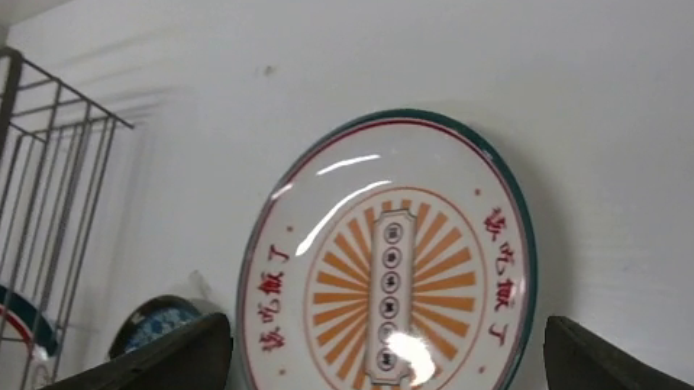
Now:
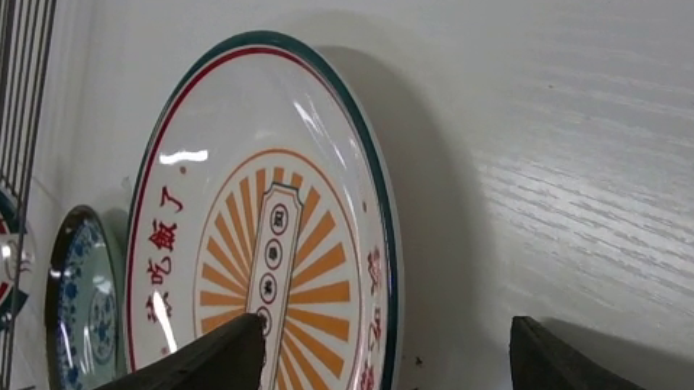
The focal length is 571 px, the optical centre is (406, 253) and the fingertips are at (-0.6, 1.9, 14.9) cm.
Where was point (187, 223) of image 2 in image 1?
[294, 269]
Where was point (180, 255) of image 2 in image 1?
[288, 295]
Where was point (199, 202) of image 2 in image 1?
[305, 250]
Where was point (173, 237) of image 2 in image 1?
[280, 282]
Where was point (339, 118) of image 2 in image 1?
[455, 145]
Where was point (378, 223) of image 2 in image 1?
[502, 188]
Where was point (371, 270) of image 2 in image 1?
[490, 228]
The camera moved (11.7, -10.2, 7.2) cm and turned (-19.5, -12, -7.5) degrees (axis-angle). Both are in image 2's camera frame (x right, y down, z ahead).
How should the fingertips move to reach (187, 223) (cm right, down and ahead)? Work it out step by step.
In image 1: (294, 269)
Lens distortion: small
With the camera's turn undone = (294, 269) rotated by (19.5, 12, 7.5) degrees = (425, 62)
Disparity in x = 425 - 187 = 238 px
Pixels from centre = 425 - 406 = 19 px
Depth = (focal length * move right - pixels from centre * move ahead) / disparity = (571 * 11.7 - 19 * 7.2) / 238 = (6680.7 - 136.8) / 238 = 6543.9 / 238 = 27.5 cm
Right of the camera = (x - centre x) * depth / focal length = (187 - 406) * 27.5 / 571 = -10.5 cm
Down from the camera = (y - centre y) * depth / focal length = (223 - 253) * 27.5 / 571 = -1.4 cm
Offset = (right, down, depth) - fingertips = (-10.5, -1.4, 27.5) - (-0.6, 1.9, 14.9) = (-9.9, -3.3, 12.6) cm
Between the fingers? no
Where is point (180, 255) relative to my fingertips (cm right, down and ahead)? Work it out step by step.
In image 1: (288, 295)
Lens distortion: small
With the camera's turn undone = (288, 295) rotated by (19.5, 12, 7.5) degrees = (416, 90)
Disparity in x = 416 - 180 = 236 px
Pixels from centre = 416 - 406 = 10 px
Depth = (focal length * move right - pixels from centre * move ahead) / disparity = (571 * 11.7 - 10 * 7.2) / 236 = (6680.7 - 72) / 236 = 6608.7 / 236 = 28.0 cm
Right of the camera = (x - centre x) * depth / focal length = (180 - 406) * 28.0 / 571 = -11.1 cm
Down from the camera = (y - centre y) * depth / focal length = (255 - 253) * 28.0 / 571 = 0.1 cm
Offset = (right, down, depth) - fingertips = (-11.1, 0.1, 28.0) - (-0.6, 1.9, 14.9) = (-10.5, -1.8, 13.1) cm
Between the fingers? no
